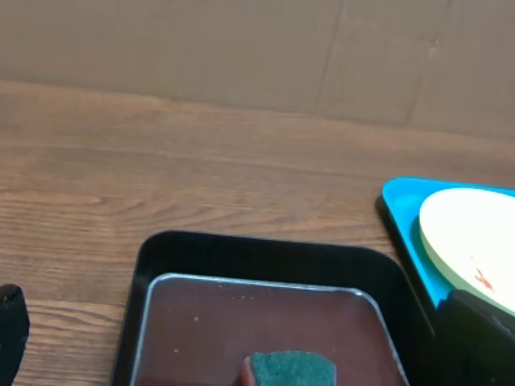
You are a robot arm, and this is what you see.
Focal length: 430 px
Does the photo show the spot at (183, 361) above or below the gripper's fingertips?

In the photo, the spot at (183, 361) is below the gripper's fingertips.

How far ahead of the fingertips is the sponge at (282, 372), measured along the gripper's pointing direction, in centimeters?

Along the gripper's pointing direction, the sponge at (282, 372) lies ahead of the fingertips by 8.7 centimeters.

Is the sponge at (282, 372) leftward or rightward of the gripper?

Relative to the end effector, the sponge at (282, 372) falls on the right.

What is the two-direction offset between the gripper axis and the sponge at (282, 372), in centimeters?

Aligning the claw with the sponge at (282, 372) in the gripper's own frame takes 2.7 centimeters to the right and 13.7 centimeters down.

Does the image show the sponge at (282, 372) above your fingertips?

No.

